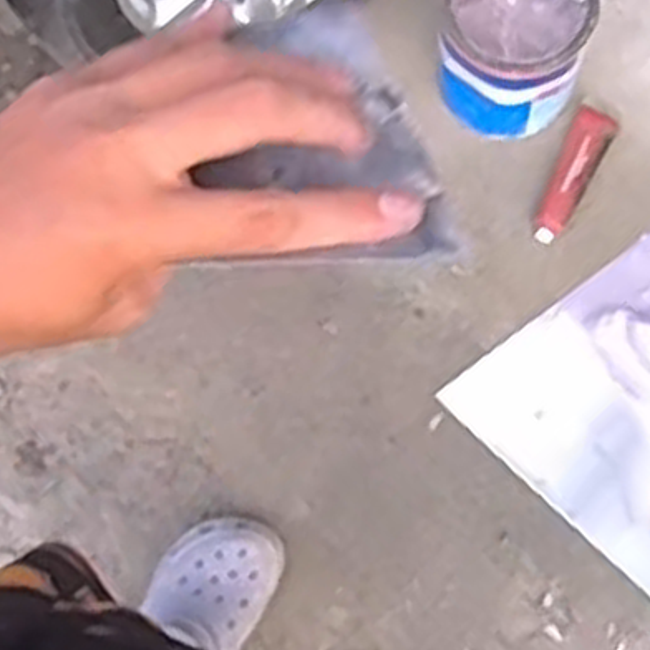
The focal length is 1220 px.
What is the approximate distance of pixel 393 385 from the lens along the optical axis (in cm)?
141.4

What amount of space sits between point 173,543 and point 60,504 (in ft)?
0.458

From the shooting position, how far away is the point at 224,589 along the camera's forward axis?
1.326 meters

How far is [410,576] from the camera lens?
1.369 metres

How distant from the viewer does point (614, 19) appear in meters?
1.453

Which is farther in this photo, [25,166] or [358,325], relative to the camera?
[358,325]

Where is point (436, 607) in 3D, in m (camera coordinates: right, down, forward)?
(0.123, 0.304, 1.361)

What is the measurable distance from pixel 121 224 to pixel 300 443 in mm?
1059

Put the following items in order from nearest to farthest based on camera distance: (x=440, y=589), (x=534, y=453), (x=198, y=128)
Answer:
(x=534, y=453), (x=198, y=128), (x=440, y=589)

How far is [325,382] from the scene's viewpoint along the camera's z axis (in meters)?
1.423

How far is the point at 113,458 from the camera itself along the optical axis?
142.2cm

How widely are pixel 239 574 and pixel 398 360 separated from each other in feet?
0.953

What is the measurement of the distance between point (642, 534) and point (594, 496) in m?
0.016

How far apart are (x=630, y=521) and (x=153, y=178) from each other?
0.552 feet

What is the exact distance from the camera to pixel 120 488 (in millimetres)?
1414

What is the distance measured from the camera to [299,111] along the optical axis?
0.379 metres

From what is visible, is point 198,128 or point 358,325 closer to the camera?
point 198,128

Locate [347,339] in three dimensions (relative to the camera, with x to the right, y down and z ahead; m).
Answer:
(0.027, 0.016, 1.431)

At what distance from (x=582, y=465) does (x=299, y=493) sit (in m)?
1.075

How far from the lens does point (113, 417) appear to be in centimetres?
142.8

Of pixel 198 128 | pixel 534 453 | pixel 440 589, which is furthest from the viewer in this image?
pixel 440 589

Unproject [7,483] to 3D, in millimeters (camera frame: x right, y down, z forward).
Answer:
(-350, 172, 1430)
